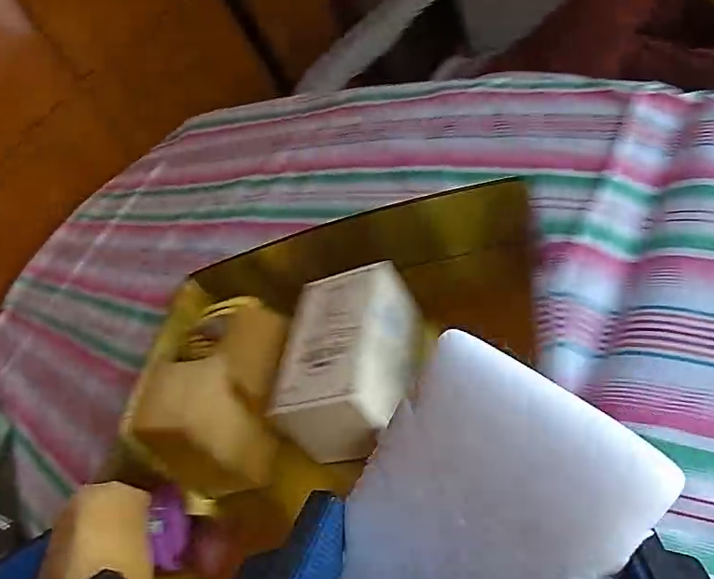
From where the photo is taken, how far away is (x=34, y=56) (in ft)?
2.87

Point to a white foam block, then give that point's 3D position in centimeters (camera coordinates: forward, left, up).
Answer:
[483,555], at (9.5, -2.2, -4.9)

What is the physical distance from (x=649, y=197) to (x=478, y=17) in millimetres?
785

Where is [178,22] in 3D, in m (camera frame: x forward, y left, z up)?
(1.099, 0.401, 0.569)

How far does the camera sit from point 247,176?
632 millimetres

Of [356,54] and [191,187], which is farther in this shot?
[356,54]

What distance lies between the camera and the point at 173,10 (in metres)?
1.08

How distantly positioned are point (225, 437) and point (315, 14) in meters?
1.31

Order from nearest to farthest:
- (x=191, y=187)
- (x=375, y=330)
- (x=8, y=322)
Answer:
1. (x=375, y=330)
2. (x=191, y=187)
3. (x=8, y=322)

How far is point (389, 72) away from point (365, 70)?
31.7 cm

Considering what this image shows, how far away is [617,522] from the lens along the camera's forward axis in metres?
0.09

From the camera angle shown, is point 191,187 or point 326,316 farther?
point 191,187

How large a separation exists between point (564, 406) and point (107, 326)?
57.5 cm

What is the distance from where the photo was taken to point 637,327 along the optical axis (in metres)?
0.28

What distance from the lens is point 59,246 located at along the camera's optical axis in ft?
2.83

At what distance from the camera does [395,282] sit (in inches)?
13.09

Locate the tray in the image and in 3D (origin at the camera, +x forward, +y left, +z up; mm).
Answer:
(464, 228), at (353, -66, 38)

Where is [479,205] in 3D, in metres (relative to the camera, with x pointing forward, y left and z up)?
(0.337, -0.072, 0.051)

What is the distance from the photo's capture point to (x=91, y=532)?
0.709 ft
